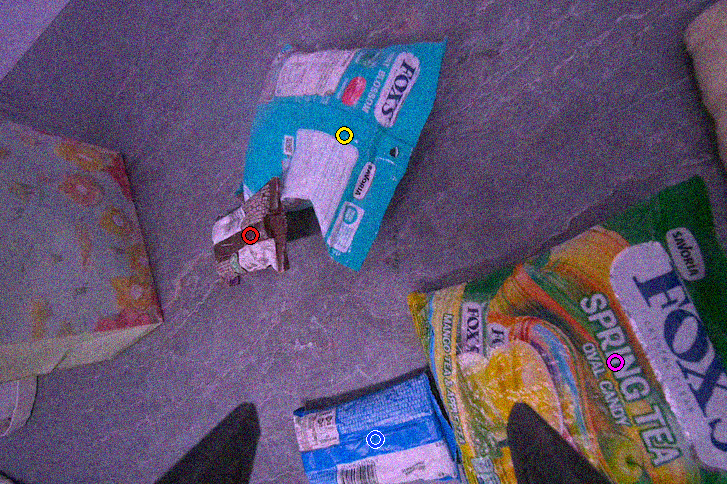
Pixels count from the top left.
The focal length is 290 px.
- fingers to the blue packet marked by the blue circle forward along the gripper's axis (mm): 60
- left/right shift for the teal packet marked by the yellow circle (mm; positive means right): -19
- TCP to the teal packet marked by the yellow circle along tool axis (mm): 118
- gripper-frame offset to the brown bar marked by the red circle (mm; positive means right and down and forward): (-86, -7, 122)
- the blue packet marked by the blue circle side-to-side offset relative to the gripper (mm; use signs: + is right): -2
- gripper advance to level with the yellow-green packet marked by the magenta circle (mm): 34
